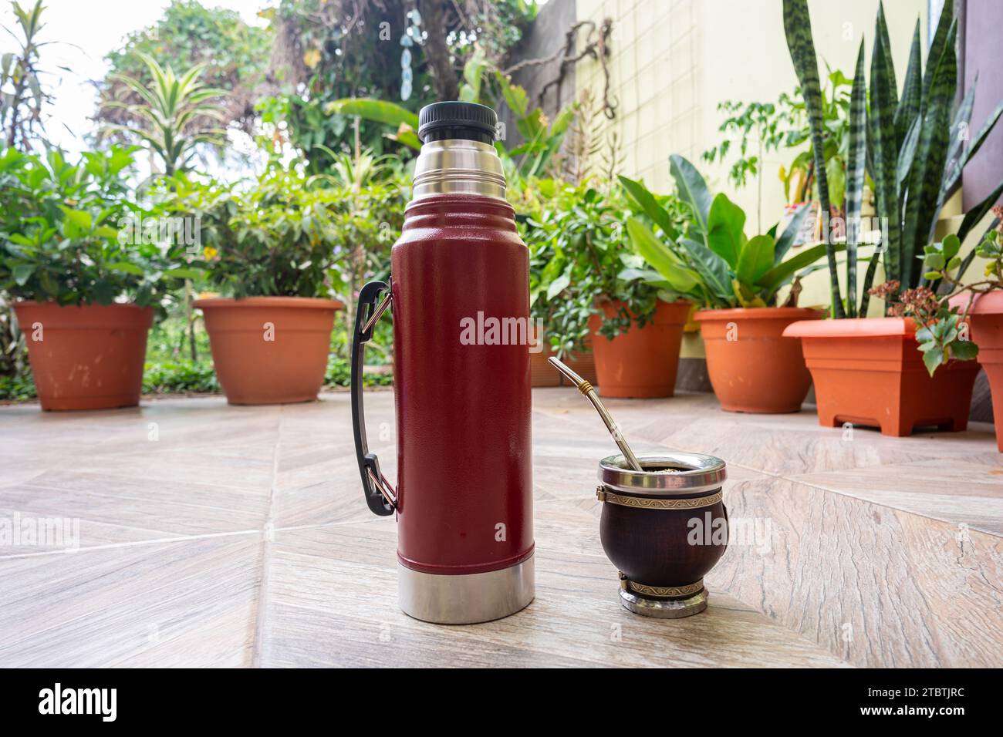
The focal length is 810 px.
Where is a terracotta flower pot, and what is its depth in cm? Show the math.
Pixel: (882, 377)
Endpoints: (783, 333), (968, 409)
Span in pixels = √((968 − 783)² + (409 − 333)²) = 200 px
Actual span ≈ 29.4 cm
Depth = focal length × actual span / span in pixels = 810 × 29.4 / 200 = 119.1 cm
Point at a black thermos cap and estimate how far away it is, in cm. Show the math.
Pixel: (457, 122)
Endpoints: (418, 122), (497, 122)
Span in pixels = 497 − 418 = 79 px
Actual span ≈ 5.4 cm
Depth = focal length × actual span / span in pixels = 810 × 5.4 / 79 = 55.4 cm
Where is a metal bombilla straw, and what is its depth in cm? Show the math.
Pixel: (599, 409)
Endpoints: (552, 356), (643, 469)
Span in pixels = √((643 − 552)² + (469 − 356)²) = 145 px
Actual span ≈ 10.3 cm
Depth = focal length × actual span / span in pixels = 810 × 10.3 / 145 = 57.5 cm
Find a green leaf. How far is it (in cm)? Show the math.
Pixel: (856, 176)
Endpoints: (849, 316), (862, 39)
Span in pixels = √((862 − 849)² + (316 − 39)²) = 277 px
Actual span ≈ 41.8 cm
Depth = focal length × actual span / span in pixels = 810 × 41.8 / 277 = 122.2 cm
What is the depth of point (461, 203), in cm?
55.9
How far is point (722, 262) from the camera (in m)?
1.44
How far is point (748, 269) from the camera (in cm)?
140.8
